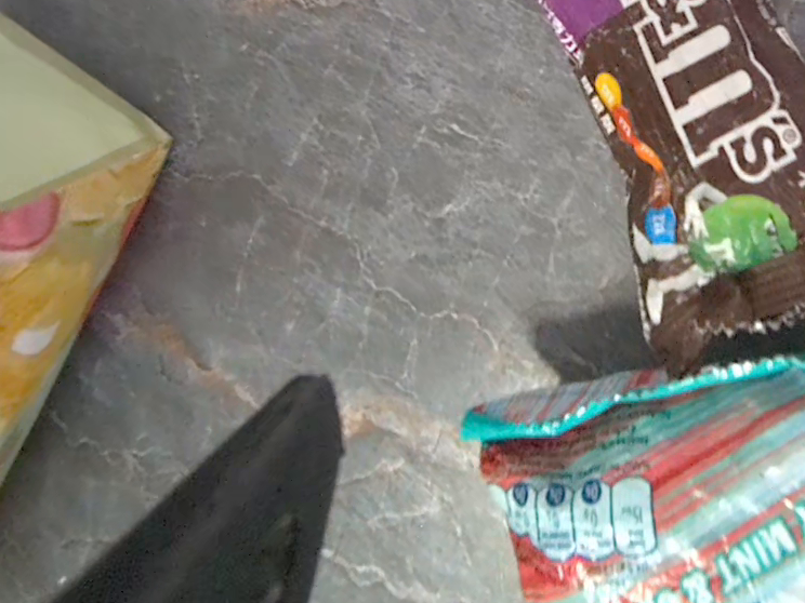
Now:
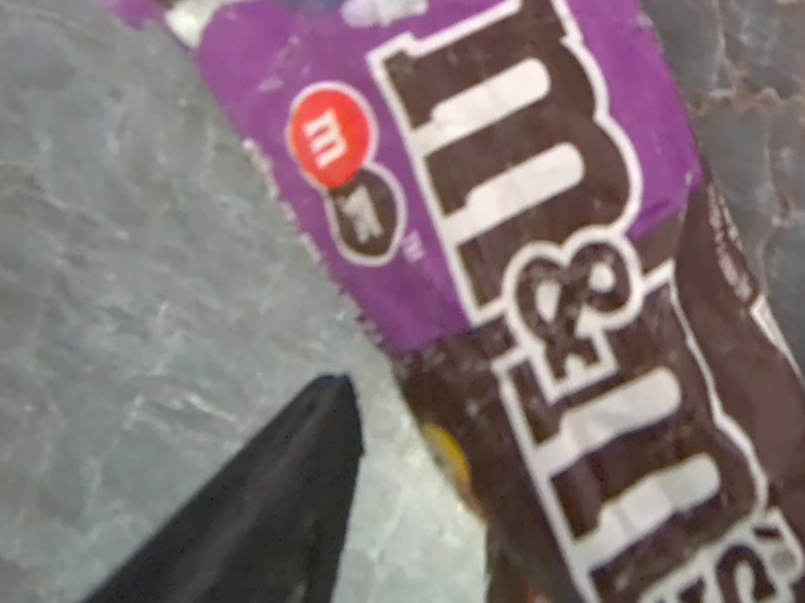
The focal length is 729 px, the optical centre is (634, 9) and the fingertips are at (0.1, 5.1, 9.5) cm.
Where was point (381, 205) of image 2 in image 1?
out of view
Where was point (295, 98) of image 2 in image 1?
out of view
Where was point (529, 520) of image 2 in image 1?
[652, 102]
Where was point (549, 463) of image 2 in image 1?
[662, 71]
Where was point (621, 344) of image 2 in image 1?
[699, 13]
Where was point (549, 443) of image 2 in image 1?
[662, 62]
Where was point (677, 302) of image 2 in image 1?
out of view
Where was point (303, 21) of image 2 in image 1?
out of view
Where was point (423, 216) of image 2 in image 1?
out of view
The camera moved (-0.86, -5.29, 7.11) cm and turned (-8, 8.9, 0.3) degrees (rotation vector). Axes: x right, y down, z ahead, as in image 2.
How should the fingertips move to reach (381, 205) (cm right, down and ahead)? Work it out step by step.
Match in image 1: out of view, so can't triangulate
Depth by eye ≈ 8.5 cm
Right of the camera = (x - centre x) × depth / focal length = (381 - 634) × 8.5 / 729 = -2.9 cm
Down from the camera = (y - centre y) × depth / focal length = (205 - 9) × 8.5 / 729 = 2.3 cm
From the fingertips = (right, down, depth) - fingertips = (-2.9, 2.3, 8.5) - (0.1, 5.1, 9.5) = (-3.0, -2.8, -1.0) cm
Between the fingers? no
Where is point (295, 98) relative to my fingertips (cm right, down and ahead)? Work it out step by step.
Match in image 1: out of view, so can't triangulate
Depth by eye ≈ 8.7 cm
Right of the camera = (x - centre x) × depth / focal length = (295 - 634) × 8.7 / 729 = -4.0 cm
Down from the camera = (y - centre y) × depth / focal length = (98 - 9) × 8.7 / 729 = 1.1 cm
From the fingertips = (right, down, depth) - fingertips = (-4.0, 1.1, 8.7) - (0.1, 5.1, 9.5) = (-4.1, -4.0, -0.8) cm
Between the fingers? no
